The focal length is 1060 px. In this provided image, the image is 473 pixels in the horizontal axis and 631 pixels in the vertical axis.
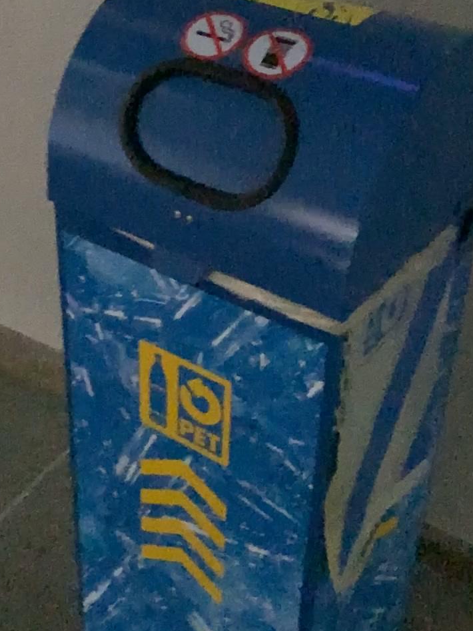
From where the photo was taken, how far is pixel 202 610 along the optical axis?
1.40 meters

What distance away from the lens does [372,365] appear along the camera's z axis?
1140 millimetres

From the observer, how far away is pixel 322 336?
1046 mm

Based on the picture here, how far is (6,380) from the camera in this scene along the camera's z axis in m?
2.24

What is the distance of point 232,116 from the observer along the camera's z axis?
103 centimetres

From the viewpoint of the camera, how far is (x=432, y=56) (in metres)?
1.00

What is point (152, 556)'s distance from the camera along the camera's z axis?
1.42 m

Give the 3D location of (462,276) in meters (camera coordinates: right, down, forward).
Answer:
(0.27, -0.05, 1.30)

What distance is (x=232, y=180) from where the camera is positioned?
1026 millimetres

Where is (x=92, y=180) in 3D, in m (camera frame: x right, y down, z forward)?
(-0.15, -0.14, 1.11)

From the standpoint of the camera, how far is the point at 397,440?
4.43 feet

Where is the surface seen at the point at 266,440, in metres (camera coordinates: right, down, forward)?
(0.03, 0.13, 1.16)

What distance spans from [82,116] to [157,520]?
1.80 feet
